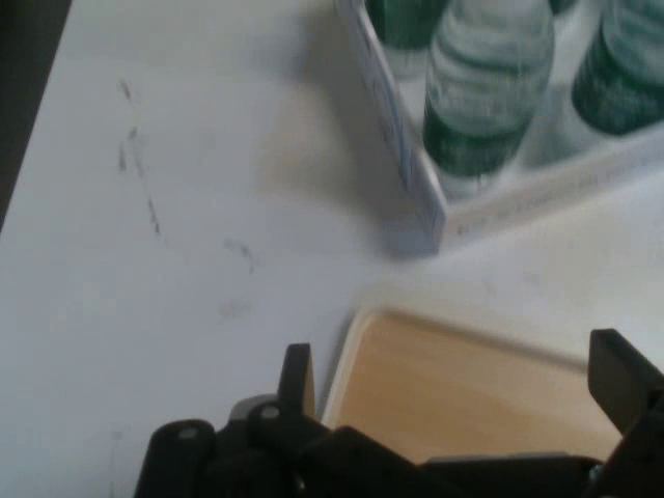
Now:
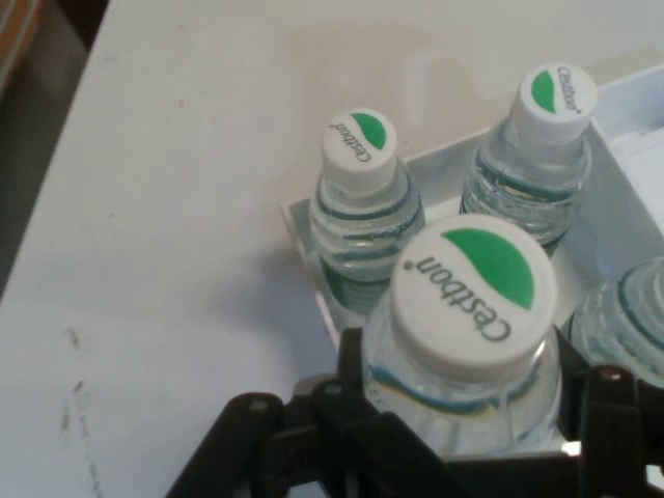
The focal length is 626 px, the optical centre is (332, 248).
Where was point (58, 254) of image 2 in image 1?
[103, 17]
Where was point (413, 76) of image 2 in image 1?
out of view
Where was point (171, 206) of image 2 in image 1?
out of view
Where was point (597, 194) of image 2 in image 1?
out of view
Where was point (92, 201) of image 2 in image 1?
out of view
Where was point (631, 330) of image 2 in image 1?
out of view
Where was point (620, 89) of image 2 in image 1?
out of view
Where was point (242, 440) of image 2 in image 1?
on the gripper
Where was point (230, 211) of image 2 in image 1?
out of view
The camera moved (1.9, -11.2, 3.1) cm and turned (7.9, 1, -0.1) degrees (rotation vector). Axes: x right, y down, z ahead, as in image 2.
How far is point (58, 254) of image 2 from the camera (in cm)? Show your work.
Match in image 1: (103, 17)
Lens distortion: small
Without the rotation = (103, 17) rotated by (-7.9, -1, 0.1) degrees = (100, 109)
Parallax in y = 109 − 254 = -145 px
Pixels from centre = 109 − 248 = -139 px
Depth = (focal length × move down − pixels from centre × move ahead) / parallax = (626 × (-11.2) − (-139) × 3.1) / (-145) = (-7011.2 − (-430.9)) / (-145) = -6580.3 / (-145) = 45.4 cm
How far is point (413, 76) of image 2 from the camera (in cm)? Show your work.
Match in image 1: out of view, so can't triangulate
Depth by eye ≈ 50.4 cm
